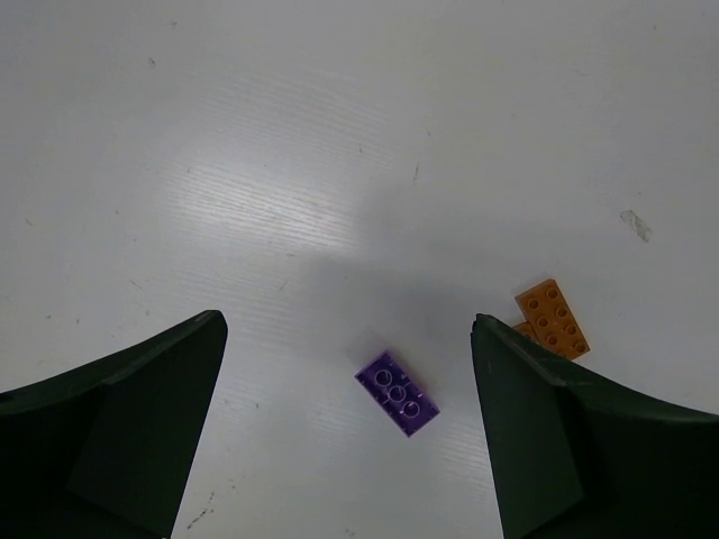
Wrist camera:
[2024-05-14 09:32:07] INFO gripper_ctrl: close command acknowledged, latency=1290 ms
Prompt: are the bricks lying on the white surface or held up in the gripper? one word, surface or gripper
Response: surface

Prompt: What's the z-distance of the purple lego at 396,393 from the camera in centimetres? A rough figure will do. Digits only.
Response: 33

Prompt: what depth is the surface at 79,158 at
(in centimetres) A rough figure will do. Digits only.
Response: 34

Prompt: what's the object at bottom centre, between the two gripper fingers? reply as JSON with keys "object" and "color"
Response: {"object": "toy brick", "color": "purple"}

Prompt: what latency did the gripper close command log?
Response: 1290 ms

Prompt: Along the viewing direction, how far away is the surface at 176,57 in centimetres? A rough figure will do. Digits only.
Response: 33

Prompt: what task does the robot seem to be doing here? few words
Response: picking up toy bricks

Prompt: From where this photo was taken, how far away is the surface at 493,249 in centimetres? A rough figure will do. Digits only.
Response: 34

